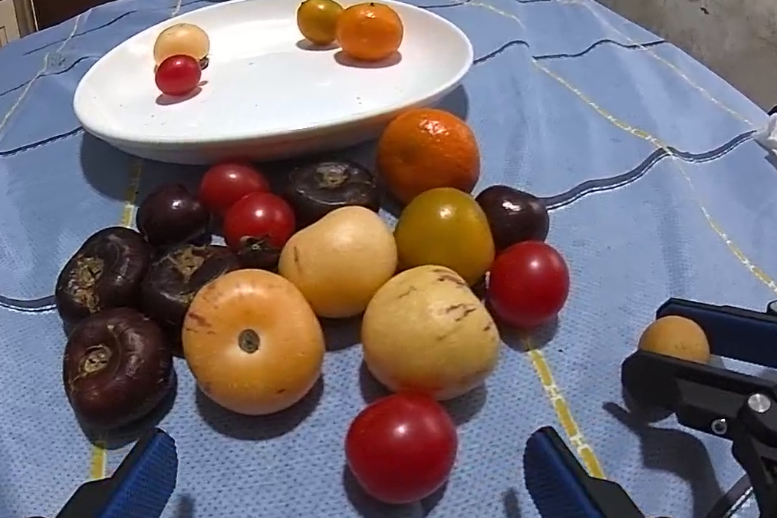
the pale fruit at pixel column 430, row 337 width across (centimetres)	4
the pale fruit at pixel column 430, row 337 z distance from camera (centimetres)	12
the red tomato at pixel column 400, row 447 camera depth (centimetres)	11
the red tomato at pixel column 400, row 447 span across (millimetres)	29
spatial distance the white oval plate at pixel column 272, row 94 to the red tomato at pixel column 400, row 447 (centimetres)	24
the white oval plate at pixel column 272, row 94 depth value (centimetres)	27
